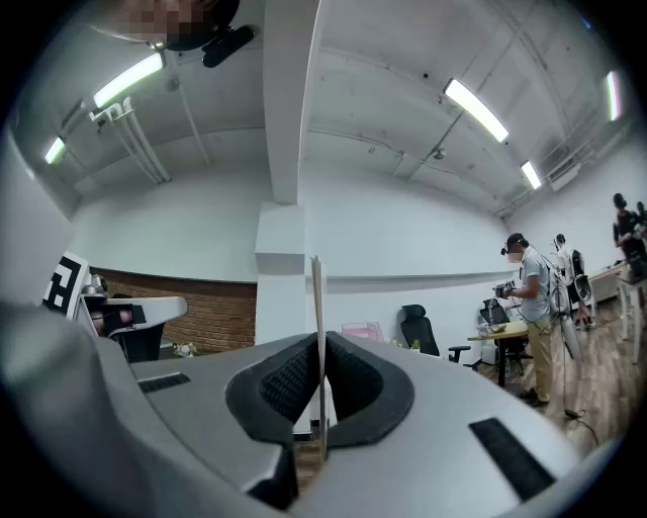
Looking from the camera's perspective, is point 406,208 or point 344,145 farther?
point 406,208

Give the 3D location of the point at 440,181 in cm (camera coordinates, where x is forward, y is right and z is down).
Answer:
(224.5, 212.1, -139.6)

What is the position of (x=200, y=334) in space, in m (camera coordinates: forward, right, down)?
(1.169, -1.230, 0.762)

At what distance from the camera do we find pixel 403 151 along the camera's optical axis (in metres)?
1.773

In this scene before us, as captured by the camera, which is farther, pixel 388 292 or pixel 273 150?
pixel 388 292

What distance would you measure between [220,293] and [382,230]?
6.257 feet

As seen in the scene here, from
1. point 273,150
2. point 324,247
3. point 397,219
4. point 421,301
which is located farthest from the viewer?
point 397,219

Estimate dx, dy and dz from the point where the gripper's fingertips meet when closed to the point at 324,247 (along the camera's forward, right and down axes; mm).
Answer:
(1414, -2, -154)

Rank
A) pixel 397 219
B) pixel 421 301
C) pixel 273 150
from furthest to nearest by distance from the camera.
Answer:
1. pixel 397 219
2. pixel 421 301
3. pixel 273 150

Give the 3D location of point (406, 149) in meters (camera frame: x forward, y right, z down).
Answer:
(1.837, 1.222, -1.616)

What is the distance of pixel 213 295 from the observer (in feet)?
4.311

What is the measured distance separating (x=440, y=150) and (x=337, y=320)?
8.229 ft

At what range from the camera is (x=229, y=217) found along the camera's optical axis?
4.889 feet

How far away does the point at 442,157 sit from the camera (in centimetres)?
154.6

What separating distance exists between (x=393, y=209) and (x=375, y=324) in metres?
1.481

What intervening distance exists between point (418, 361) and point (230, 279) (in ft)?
5.023

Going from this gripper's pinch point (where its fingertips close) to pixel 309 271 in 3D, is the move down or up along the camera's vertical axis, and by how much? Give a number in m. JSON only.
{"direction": "down", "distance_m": 0.079}

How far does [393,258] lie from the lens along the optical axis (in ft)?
5.368

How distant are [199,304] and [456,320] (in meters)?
3.215

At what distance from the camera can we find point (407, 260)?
166.5cm

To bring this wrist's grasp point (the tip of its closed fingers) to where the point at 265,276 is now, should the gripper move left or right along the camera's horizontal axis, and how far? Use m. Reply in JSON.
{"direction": "left", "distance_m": 0.517}

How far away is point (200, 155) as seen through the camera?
1582 mm

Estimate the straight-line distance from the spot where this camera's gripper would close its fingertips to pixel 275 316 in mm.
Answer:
1230

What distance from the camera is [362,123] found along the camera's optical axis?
1645mm

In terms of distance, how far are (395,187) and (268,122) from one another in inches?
80.06

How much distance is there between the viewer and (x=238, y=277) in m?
1.297

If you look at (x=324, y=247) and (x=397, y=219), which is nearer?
(x=324, y=247)
